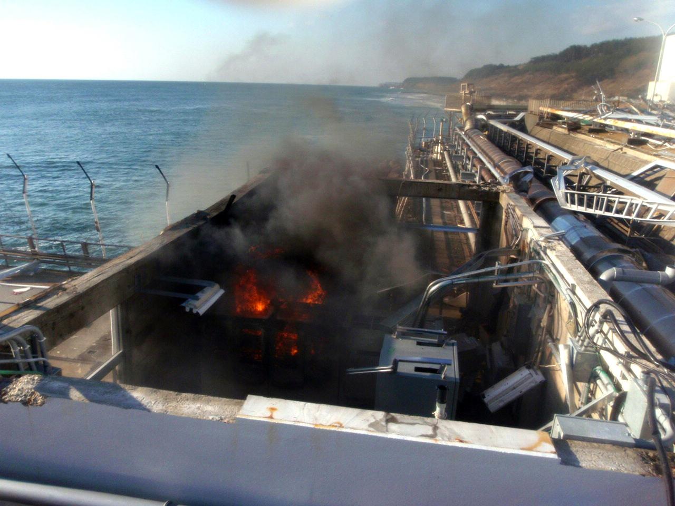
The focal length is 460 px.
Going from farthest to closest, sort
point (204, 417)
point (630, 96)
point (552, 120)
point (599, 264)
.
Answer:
point (630, 96)
point (552, 120)
point (599, 264)
point (204, 417)

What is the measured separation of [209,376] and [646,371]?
6116 mm

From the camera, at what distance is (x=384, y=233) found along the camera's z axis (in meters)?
12.8

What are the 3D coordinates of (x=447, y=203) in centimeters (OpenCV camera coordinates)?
(492, -222, 2066)

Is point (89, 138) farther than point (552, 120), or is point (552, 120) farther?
point (89, 138)

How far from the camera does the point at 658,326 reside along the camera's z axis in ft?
15.5

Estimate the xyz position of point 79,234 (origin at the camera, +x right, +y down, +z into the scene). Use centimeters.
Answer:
(-1449, -105, 2603)

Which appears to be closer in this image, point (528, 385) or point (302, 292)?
point (528, 385)

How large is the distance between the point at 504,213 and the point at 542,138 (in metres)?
12.1

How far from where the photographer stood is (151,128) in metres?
72.4

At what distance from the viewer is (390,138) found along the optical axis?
56438 millimetres

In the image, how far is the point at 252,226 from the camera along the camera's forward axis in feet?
32.3

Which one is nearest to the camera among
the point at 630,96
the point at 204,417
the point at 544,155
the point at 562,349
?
the point at 204,417

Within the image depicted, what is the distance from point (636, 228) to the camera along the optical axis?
337 inches

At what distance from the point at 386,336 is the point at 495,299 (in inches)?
149

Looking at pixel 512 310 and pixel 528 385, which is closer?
pixel 528 385

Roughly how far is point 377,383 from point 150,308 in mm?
3350

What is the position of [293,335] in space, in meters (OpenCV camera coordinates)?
(-0.68, 1.28, 7.18)

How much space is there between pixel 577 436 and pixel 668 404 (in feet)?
2.14

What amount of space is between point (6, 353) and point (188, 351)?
3618 millimetres

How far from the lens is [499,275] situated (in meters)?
6.34

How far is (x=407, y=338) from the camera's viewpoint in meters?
5.61

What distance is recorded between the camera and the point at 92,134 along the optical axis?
6359 centimetres
